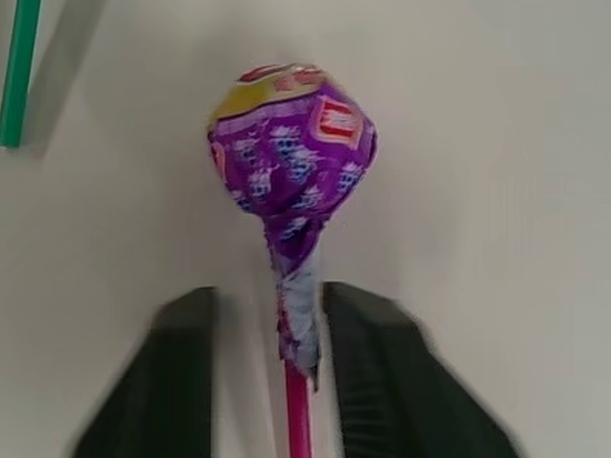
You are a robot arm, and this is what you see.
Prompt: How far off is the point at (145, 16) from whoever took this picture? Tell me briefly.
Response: Its depth is about 9.9 centimetres.

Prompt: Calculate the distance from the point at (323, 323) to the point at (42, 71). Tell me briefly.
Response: roughly 6.2 centimetres

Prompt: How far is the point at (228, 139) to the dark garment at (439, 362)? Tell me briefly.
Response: I can't spot any dark garment.

